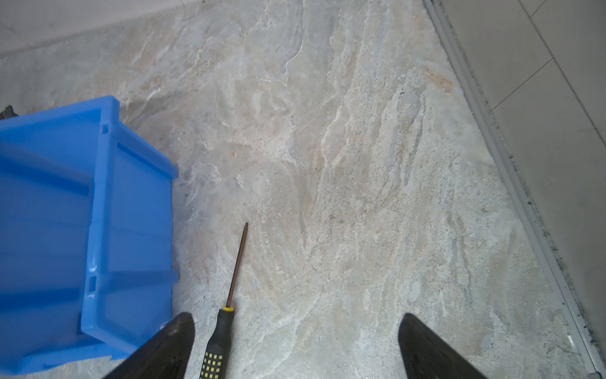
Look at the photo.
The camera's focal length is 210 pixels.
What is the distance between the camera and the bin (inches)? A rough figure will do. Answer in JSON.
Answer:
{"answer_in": 9}
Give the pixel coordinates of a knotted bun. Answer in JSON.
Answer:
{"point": null}
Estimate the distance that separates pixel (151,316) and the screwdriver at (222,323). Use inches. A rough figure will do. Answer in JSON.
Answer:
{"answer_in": 3}
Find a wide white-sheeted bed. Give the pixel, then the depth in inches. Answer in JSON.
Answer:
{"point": null, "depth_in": null}
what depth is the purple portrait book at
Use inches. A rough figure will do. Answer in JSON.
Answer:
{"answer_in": null}
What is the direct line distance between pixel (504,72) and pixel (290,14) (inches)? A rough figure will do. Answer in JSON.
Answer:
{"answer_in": 13}
